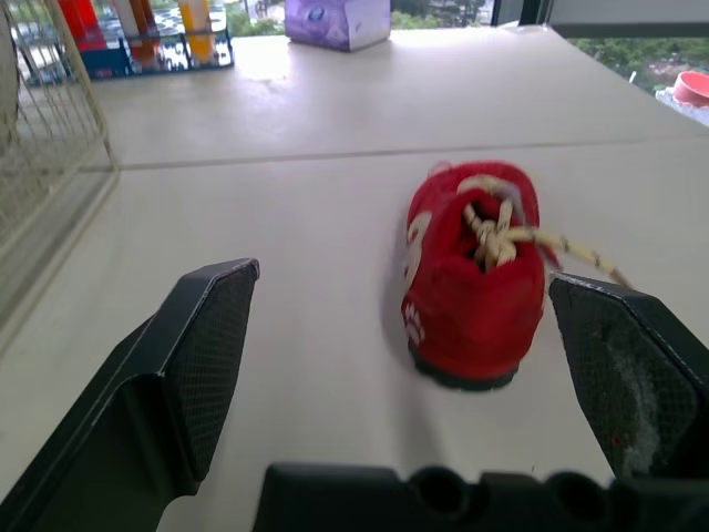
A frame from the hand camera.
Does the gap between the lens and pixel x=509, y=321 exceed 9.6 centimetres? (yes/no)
yes

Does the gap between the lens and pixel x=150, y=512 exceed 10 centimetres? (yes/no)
no

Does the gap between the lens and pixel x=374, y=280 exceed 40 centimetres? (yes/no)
no

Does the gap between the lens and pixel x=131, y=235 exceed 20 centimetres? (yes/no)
yes

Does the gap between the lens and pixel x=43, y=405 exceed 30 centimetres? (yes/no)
no

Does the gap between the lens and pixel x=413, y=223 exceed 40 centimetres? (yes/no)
no

